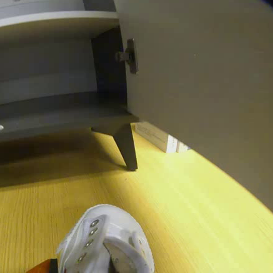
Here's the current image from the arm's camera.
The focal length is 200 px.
Input: Tell me the distance from the viewpoint to the shoe cabinet at [21, 69]. [cm]
Output: It's roughly 46 cm from the lens.
Input: What's the range from the camera to the spot at pixel [33, 165]? [cm]
Output: Depth: 37 cm.
Input: please estimate depth for the spot at pixel [66, 191]
[cm]
Output: Depth: 31 cm.
Input: What's the range from the camera to the spot at pixel [183, 132]? [cm]
Output: About 21 cm.
Input: Say the depth of the spot at pixel [143, 221]. [cm]
Output: Roughly 26 cm from the viewpoint.
